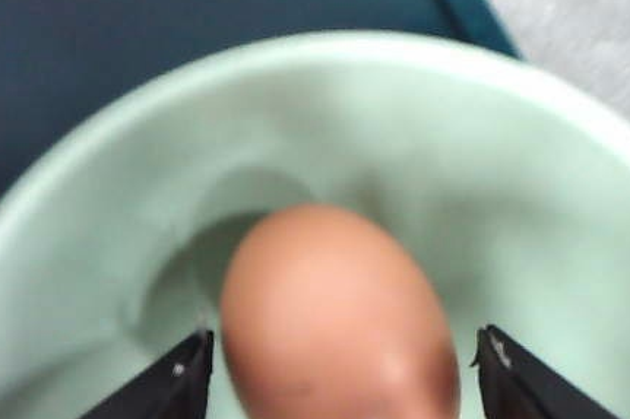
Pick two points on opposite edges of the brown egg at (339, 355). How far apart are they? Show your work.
Real size ≈ 3.9 cm
Endpoints: (237, 389), (444, 321)
Size in pixels = sqrt((444 - 237)^2 + (389 - 321)^2) = 218 px
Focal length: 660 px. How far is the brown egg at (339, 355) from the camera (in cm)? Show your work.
Depth = focal length * real size / size in pixels = 660 * 3.9 / 218 = 11.8 cm
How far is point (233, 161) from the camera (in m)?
0.14
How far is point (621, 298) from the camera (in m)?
0.13
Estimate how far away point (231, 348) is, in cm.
11.9
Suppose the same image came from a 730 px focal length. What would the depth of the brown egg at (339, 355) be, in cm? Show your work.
Depth = focal length * real size / size in pixels = 730 * 3.9 / 218 = 13.1 cm
